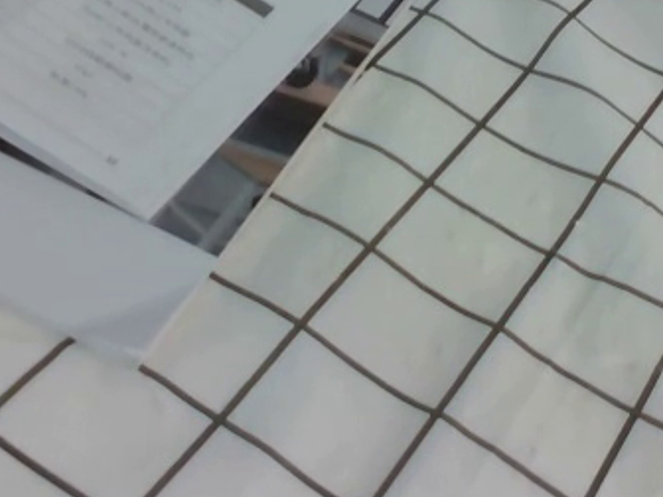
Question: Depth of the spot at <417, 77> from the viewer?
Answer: 43.6 cm

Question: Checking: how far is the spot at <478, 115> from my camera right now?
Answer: 42.9 cm

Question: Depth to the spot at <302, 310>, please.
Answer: 36.1 cm

